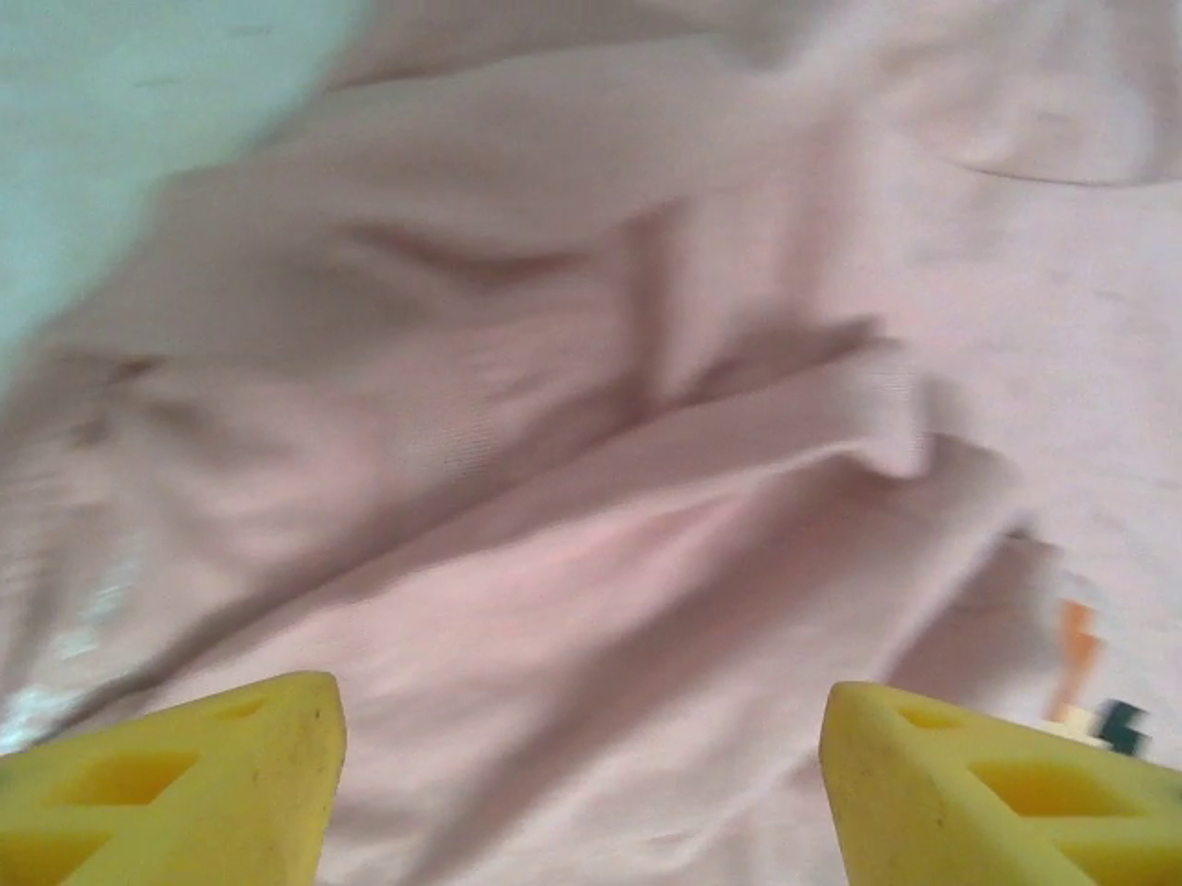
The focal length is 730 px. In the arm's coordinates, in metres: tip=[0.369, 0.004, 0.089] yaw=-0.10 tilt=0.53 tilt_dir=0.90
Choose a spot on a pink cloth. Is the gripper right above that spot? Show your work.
Pink cloth: at (482, 401)
Going straight down, the gripper lands at: (485, 596)
Error right in the image ≈ 0.000 m
Error up in the image ≈ 0.044 m
Image right, in the arm's axes = (cos(yaw), sin(yaw)) = (cos(-0.10), sin(-0.10)) = (0.995, -0.100)
Image up, in the arm's axes = (-sin(yaw), cos(yaw)) = (0.100, 0.995)
Move = error right × image right + error up × image up = 0.000 × (0.995, -0.100) + 0.044 × (0.100, 0.995) = (0.004, 0.044) m
Goal = tip + move = (0.369, 0.004) + (0.004, 0.044) = (0.373, 0.048) m
Distance to move = √(0.004² + 0.044²) = 0.044 m
Lined up (within 0.02 m)? 0.044 ≥ 0.02, so no
